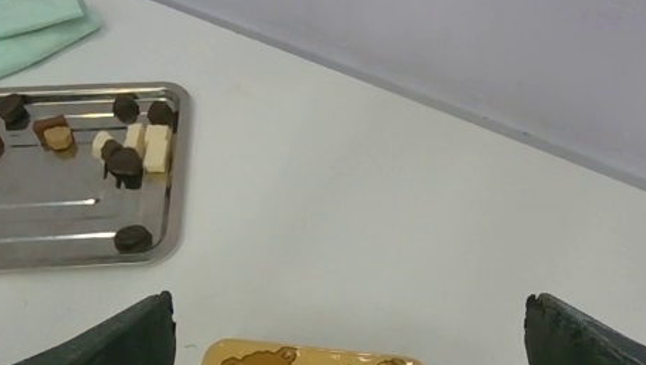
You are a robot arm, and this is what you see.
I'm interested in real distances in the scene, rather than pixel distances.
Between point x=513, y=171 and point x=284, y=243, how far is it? approximately 26.9 cm
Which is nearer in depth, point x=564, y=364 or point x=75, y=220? point x=564, y=364
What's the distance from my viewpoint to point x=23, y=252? approximately 61.9 cm
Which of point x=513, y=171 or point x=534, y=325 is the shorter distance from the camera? point x=534, y=325
